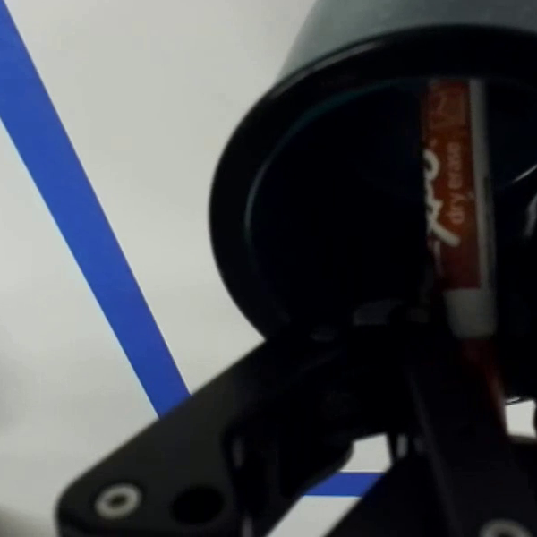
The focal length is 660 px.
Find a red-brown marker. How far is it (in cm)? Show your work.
Pixel: (459, 193)
Edge pixels: (428, 241), (493, 236)
Size in the image = √((493 − 428)² + (241 − 236)²) = 65 px
Actual size ≈ 1.5 cm
Depth = focal length × actual size ÷ size in the image = 660 × 1.5 ÷ 65 = 15.2 cm
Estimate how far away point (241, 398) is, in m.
0.102
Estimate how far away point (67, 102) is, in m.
0.236
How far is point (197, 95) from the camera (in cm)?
22.8
